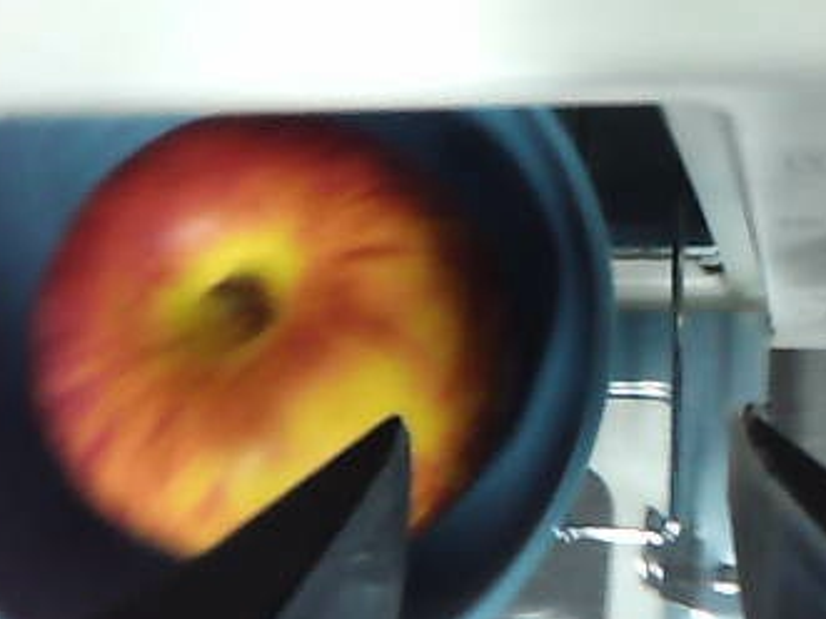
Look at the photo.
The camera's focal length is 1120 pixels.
Query: How far is the blue bowl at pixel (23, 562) from where the picture was taken, in metres? Tell me briefly.
Result: The camera is 0.176 m from the blue bowl.
Query: Is the blue bowl on the left or right of the gripper as seen in the photo? Tell me briefly.
Result: My answer: left.
Query: how far the apple from gripper fingers
I need it in metres. Tell me briefly.
Result: Estimated at 0.053 m.
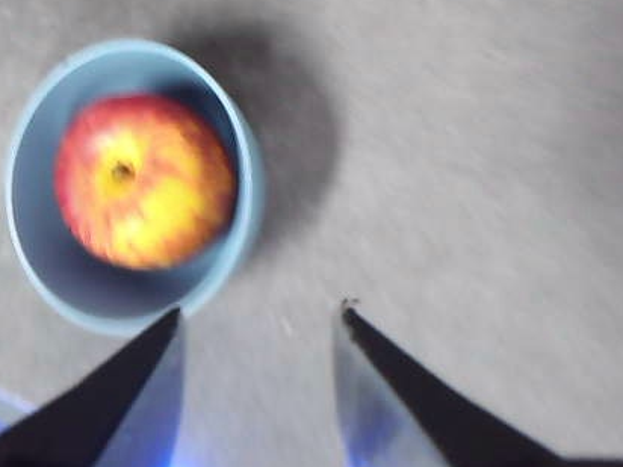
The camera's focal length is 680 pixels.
Query: How far is the blue bowl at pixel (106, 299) from where the picture was taken, in metres? Tell me briefly.
Result: The camera is 0.305 m from the blue bowl.
Query: Is the blue bowl on the left or right of the gripper as seen in the photo? Tell me briefly.
Result: My answer: left.
Query: how far the apple from gripper fingers
I need it in metres. Tell me briefly.
Result: Estimated at 0.154 m.
